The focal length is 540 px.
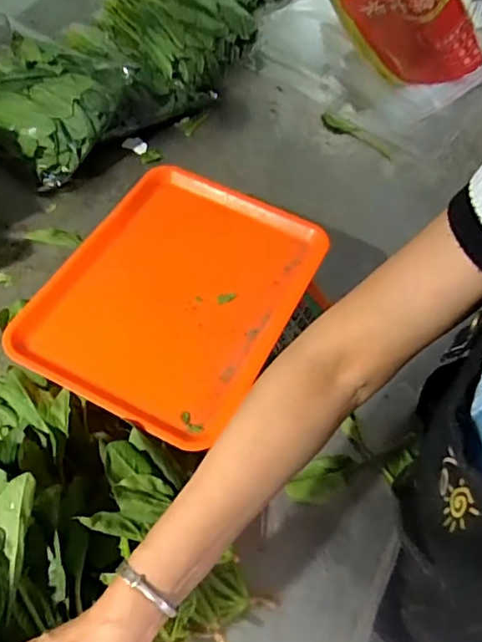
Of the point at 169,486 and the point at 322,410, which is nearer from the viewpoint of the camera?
the point at 322,410

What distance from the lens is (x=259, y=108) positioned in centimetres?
94.7

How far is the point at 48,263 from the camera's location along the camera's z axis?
2.394ft

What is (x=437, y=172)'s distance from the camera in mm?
874

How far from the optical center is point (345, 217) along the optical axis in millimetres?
860

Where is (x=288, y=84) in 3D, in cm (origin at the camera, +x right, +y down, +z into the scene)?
(8.7, -43.1, 98.4)

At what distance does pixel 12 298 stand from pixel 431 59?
859 millimetres

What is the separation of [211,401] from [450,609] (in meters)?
0.318

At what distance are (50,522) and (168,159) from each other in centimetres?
60.0

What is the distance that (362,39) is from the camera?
1019 mm

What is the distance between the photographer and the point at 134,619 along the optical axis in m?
0.337

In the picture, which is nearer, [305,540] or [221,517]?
[221,517]

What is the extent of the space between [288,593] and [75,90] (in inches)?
27.65

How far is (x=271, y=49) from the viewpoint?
1047 mm

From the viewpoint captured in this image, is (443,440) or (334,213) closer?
(443,440)

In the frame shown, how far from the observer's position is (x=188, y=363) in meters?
0.533

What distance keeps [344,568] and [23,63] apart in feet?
2.632

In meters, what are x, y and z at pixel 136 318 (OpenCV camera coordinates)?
(-0.107, -0.003, 0.552)

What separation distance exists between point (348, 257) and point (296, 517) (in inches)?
14.22

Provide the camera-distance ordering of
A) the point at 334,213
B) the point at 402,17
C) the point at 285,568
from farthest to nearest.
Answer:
the point at 402,17, the point at 334,213, the point at 285,568

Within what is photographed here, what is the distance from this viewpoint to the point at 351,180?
0.867 meters

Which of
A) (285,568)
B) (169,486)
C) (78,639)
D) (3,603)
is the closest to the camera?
(78,639)

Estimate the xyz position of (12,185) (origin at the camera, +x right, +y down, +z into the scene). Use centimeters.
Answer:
(-32.8, -19.4, 77.8)
